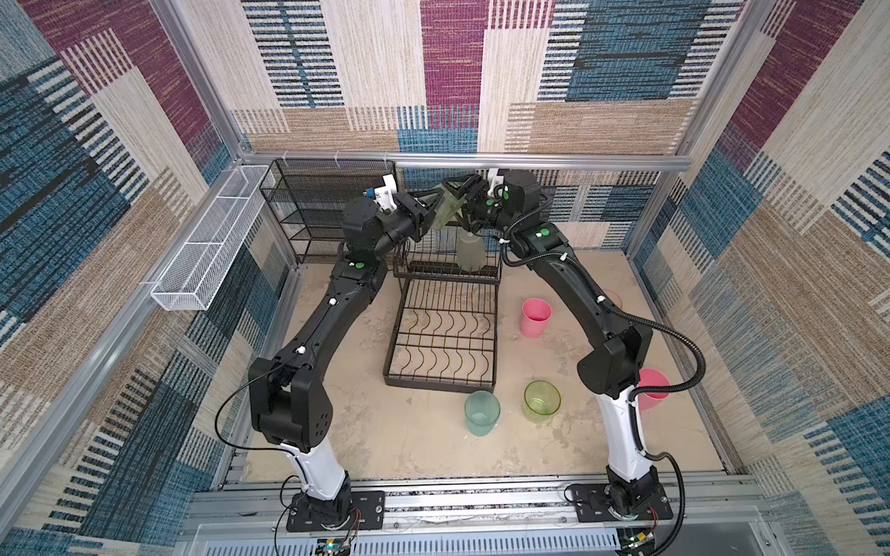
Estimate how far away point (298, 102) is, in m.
0.858
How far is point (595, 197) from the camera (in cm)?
111.6
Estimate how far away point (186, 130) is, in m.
0.772
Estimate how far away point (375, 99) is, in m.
0.856
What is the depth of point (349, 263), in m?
0.624
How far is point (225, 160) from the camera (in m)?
0.912
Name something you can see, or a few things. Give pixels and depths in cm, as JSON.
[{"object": "black two-tier dish rack", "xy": [444, 330], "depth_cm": 101.5}, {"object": "black mesh shelf rack", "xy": [304, 199], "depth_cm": 108.5}, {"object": "opaque pink cup", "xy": [535, 319], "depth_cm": 93.4}, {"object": "white wire mesh basket", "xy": [194, 276], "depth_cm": 72.1}]
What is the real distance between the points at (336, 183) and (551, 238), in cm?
69.5
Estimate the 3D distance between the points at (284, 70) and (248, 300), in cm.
59.9
